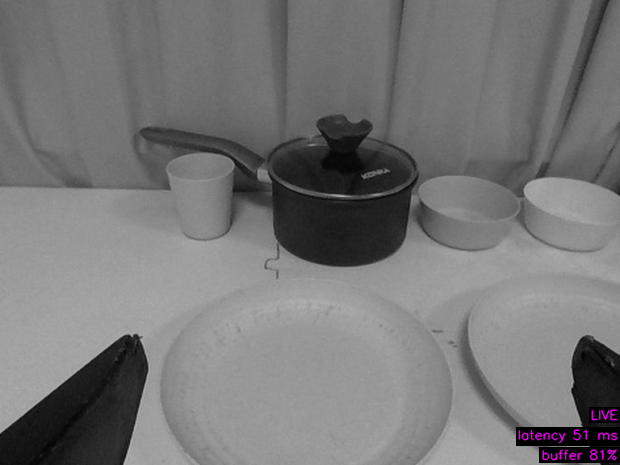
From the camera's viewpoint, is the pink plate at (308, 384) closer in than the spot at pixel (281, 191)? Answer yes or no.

yes

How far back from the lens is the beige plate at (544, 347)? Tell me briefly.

Approximately 46.5 centimeters.

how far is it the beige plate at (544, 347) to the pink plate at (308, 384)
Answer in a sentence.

I'd say 21.2 centimeters.

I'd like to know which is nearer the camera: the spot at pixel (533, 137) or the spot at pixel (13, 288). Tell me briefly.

Should be the spot at pixel (13, 288).

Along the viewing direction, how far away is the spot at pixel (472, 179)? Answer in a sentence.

The depth is 66.7 centimeters.

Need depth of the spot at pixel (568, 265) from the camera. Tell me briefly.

Maybe 59.4 centimeters.

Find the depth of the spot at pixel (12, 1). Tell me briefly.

Roughly 56.7 centimeters.

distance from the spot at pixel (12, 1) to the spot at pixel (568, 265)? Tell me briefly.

Roughly 68.6 centimeters in a straight line.

